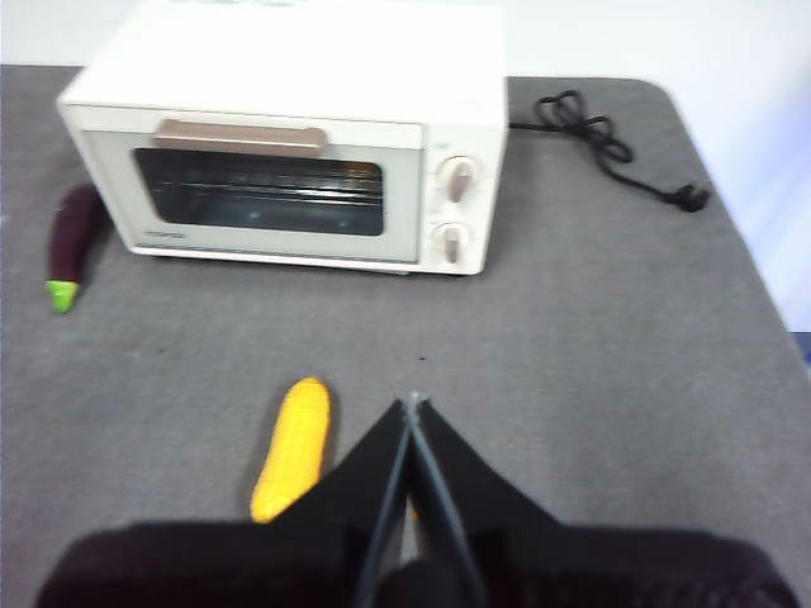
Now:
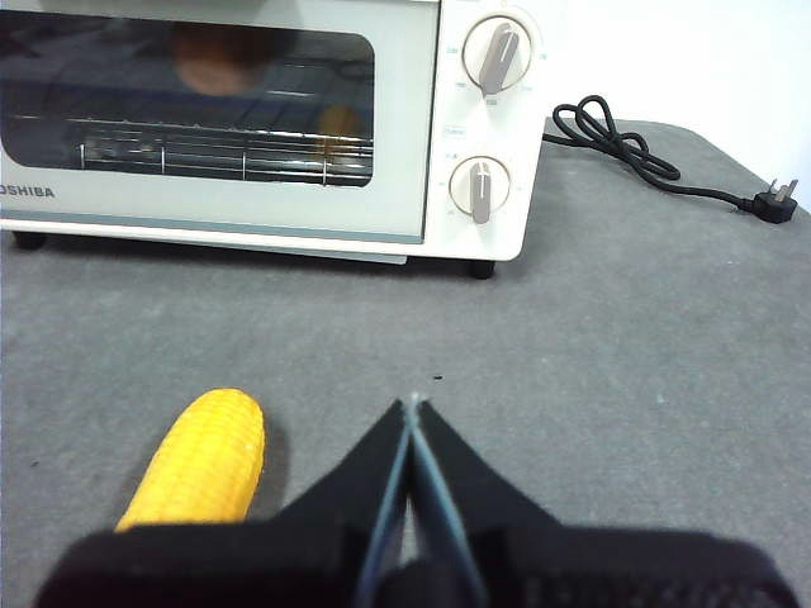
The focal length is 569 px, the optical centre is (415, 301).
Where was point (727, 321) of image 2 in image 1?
[614, 311]
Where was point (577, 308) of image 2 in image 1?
[517, 302]
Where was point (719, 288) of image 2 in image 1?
[619, 281]
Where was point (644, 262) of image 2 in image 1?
[574, 258]
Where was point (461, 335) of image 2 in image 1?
[440, 325]
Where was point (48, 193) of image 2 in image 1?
[180, 236]
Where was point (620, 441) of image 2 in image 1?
[519, 401]
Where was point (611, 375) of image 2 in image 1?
[526, 355]
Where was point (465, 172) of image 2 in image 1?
[442, 231]
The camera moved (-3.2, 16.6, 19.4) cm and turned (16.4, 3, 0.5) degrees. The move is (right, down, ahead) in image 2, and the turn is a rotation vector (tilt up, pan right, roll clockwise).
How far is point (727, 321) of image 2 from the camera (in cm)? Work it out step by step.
Same point in image 1: (614, 311)
Lens distortion: small
Without the rotation = (614, 311) rotated by (-16.4, -3, -0.5) degrees = (590, 476)
Shift in y = 476 - 321 = 155 px
Pixels from centre = 476 - 301 = 175 px
Depth = (focal length * move down - pixels from centre * move ahead) / shift = (569 * 16.6 - 175 * 19.4) / 155 = (9445.4 - 3395) / 155 = 6050.4 / 155 = 39.0 cm
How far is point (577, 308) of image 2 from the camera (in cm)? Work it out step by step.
Same point in image 1: (517, 302)
Lens distortion: small
Without the rotation = (517, 302) rotated by (-16.4, -3, -0.5) degrees = (491, 468)
Shift in y = 468 - 308 = 160 px
Pixels from centre = 468 - 301 = 167 px
Depth = (focal length * move down - pixels from centre * move ahead) / shift = (569 * 16.6 - 167 * 19.4) / 160 = (9445.4 - 3239.8) / 160 = 6205.6 / 160 = 38.8 cm
